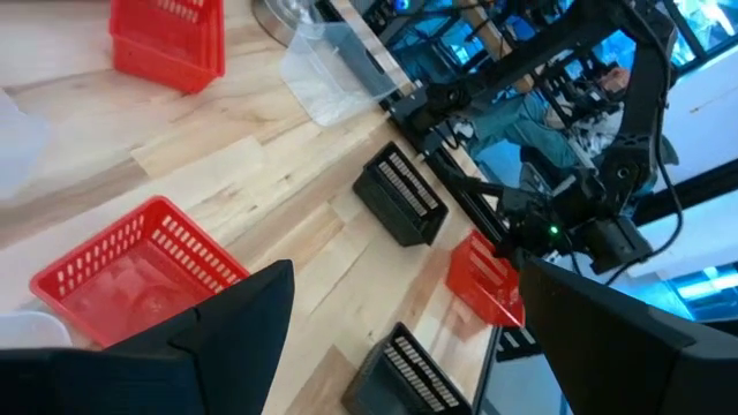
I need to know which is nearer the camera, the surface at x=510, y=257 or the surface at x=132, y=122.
The surface at x=132, y=122.
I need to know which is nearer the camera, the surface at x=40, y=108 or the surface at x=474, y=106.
The surface at x=40, y=108.
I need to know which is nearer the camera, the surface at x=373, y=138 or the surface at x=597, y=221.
The surface at x=597, y=221.
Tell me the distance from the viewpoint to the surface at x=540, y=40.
59.3 centimeters.
